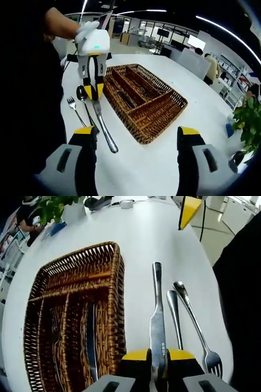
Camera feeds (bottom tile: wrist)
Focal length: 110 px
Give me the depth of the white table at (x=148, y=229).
In this image, the depth of the white table at (x=148, y=229) is roughly 28.2 centimeters.
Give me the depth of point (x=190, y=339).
In this image, the depth of point (x=190, y=339) is roughly 14.3 centimeters.
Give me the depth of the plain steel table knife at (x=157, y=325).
In this image, the depth of the plain steel table knife at (x=157, y=325) is roughly 16.1 centimeters.
